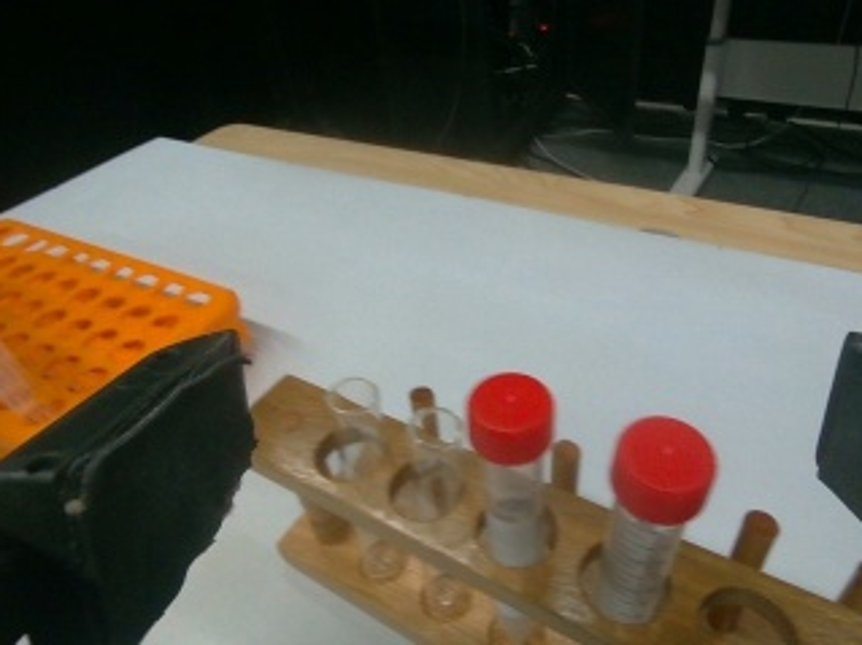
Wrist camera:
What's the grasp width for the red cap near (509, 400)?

about 0.019 meters

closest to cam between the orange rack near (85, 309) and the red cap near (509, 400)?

the red cap

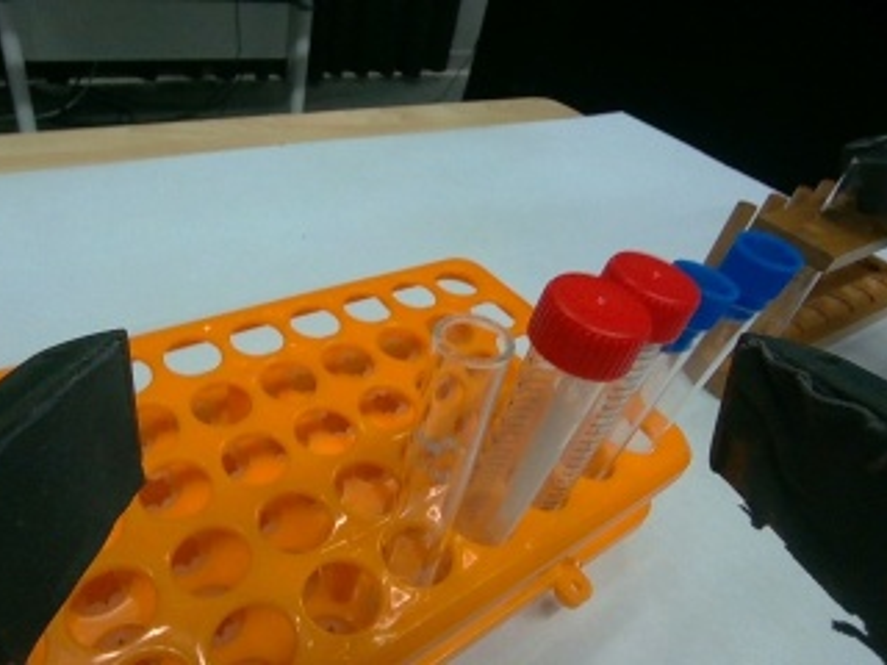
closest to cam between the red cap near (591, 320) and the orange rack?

the red cap

